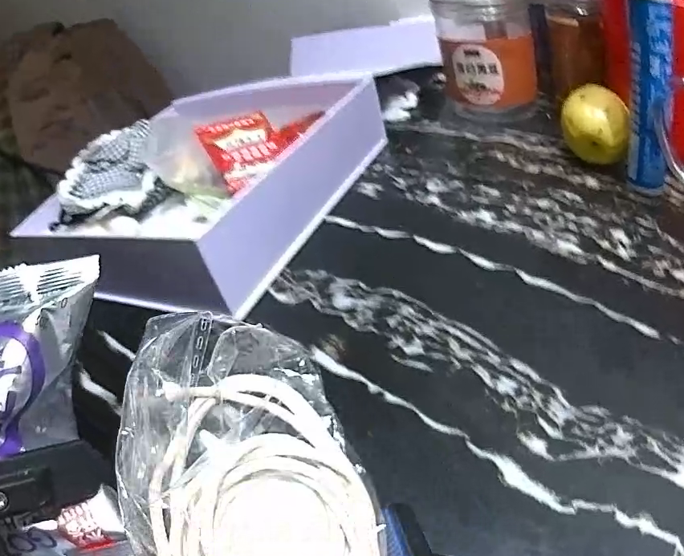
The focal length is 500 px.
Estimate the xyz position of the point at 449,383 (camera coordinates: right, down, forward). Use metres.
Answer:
(0.047, 0.044, 0.206)

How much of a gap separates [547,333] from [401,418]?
8.1 cm

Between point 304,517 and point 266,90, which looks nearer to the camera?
point 304,517

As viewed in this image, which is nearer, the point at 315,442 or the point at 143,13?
the point at 315,442

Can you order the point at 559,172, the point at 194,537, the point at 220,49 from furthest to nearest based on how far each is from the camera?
the point at 220,49 > the point at 559,172 > the point at 194,537

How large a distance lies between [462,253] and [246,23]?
722 mm

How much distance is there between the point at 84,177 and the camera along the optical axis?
0.357 metres

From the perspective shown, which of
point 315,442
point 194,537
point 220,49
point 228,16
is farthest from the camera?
point 220,49

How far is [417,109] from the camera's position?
1.489 ft

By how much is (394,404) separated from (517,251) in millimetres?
119

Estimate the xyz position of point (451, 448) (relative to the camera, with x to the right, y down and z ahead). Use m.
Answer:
(0.044, 0.065, 0.181)

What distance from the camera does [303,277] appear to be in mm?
286

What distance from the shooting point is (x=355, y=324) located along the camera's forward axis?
246 millimetres

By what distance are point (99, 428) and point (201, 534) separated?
17.1cm

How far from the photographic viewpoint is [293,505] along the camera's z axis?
0.339ft

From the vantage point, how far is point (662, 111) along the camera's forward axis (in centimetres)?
24.5

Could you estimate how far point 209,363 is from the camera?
0.128 meters

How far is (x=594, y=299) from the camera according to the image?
22.5cm

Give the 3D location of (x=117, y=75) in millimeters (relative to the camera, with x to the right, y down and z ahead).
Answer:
(-444, -447, 898)

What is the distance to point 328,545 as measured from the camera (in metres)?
0.098

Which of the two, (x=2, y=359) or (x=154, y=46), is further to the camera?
(x=154, y=46)

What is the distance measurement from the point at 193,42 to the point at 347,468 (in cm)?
98.9

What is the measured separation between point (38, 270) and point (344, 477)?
0.437 feet
